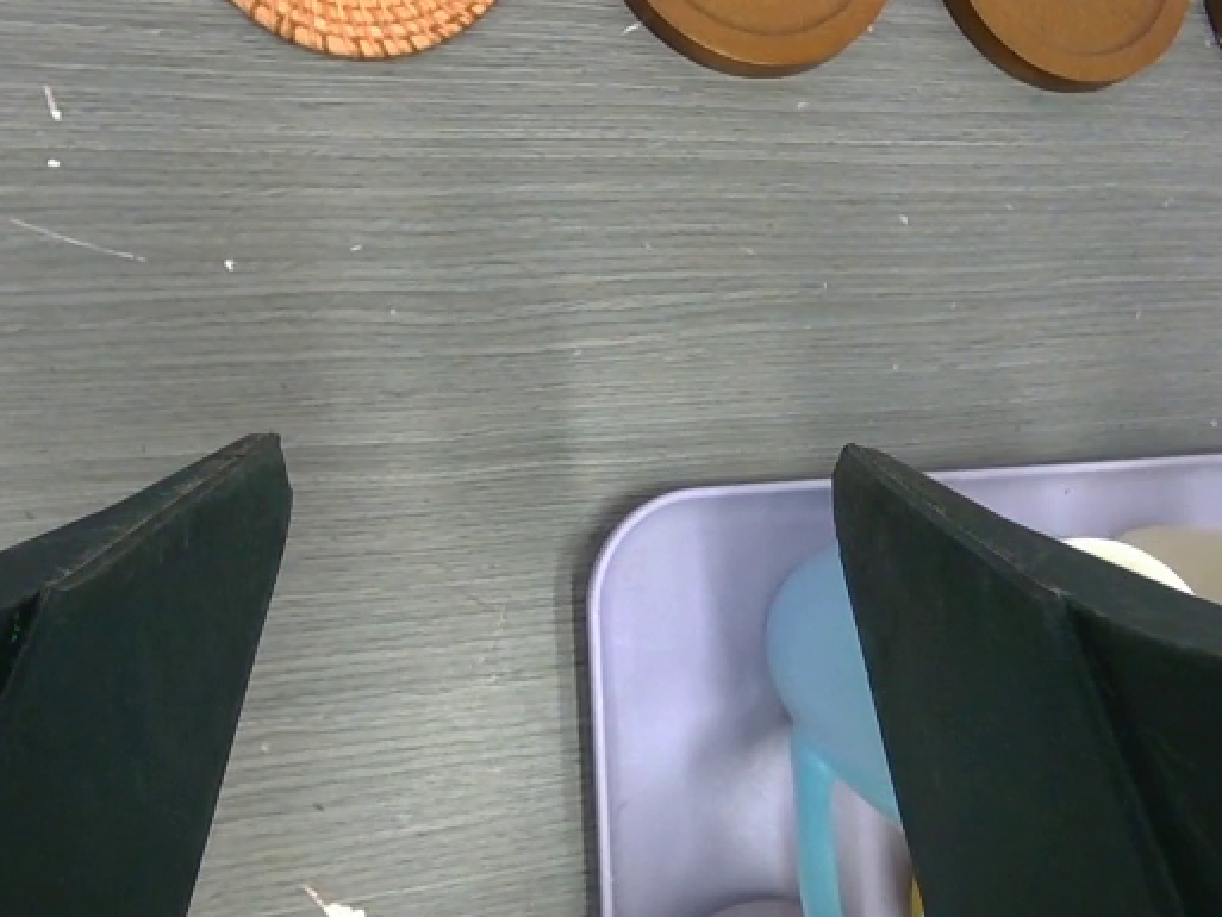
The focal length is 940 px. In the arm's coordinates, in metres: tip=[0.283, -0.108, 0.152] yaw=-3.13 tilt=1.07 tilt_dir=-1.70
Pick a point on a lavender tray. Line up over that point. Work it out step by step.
Lavender tray: at (691, 737)
Spot straight below the gripper: (449, 483)
Offset right in the picture ~ 0.076 m
Offset up in the picture ~ -0.076 m
Picture right, in the arm's axes = (cos(yaw), sin(yaw)) = (cos(-3.13), sin(-3.13)) = (-1.000, -0.012)
Picture up, in the arm's axes = (-sin(yaw), cos(yaw)) = (0.012, -1.000)
Move = offset right * picture right + offset up * picture up = 0.076 * (-1.000, -0.012) + (-0.076) * (0.012, -1.000) = (-0.077, 0.075) m
Goal = tip + move = (0.283, -0.108) + (-0.077, 0.075) = (0.206, -0.033) m
Length of the move = sqrt((-0.077)**2 + 0.075**2) = 0.107 m
Lined up to begin with (within 0.02 m)? 0.107 >= 0.02, so no
